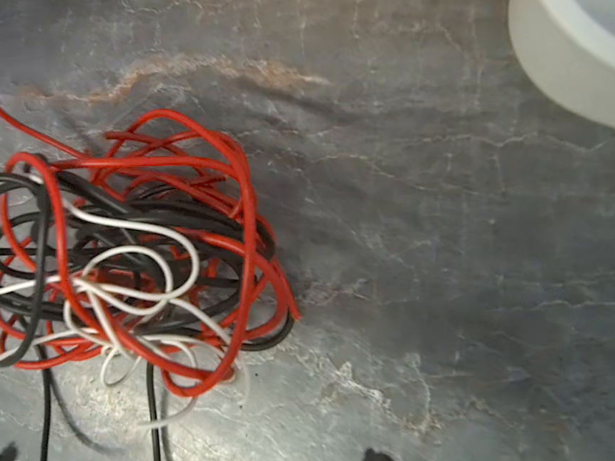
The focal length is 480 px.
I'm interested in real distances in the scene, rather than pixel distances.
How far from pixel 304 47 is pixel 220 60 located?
39mm

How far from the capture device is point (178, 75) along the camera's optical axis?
224 mm

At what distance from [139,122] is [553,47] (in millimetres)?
160

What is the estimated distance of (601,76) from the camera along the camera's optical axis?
0.489 ft

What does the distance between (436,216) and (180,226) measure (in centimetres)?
10.1

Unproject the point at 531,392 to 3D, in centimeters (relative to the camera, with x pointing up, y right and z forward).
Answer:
(-5.3, 7.5, 19.7)

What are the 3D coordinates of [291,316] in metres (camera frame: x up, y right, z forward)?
(-0.033, -0.008, 0.205)

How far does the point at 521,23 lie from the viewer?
18.1 centimetres

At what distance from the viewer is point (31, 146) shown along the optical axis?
231 millimetres

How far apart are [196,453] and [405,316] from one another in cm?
10.3

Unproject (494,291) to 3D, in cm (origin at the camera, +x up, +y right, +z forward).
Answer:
(-2.0, 6.5, 20.1)

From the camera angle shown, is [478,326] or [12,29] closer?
[478,326]

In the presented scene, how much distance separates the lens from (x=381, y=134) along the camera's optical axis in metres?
0.210

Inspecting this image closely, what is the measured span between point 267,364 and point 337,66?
4.86 inches

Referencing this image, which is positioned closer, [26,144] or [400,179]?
[400,179]

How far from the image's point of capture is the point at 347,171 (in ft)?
0.690

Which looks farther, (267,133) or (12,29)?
(12,29)

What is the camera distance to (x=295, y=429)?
204 mm

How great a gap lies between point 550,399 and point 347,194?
9.6 centimetres

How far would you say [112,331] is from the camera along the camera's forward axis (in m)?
0.152

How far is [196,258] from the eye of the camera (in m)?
0.161
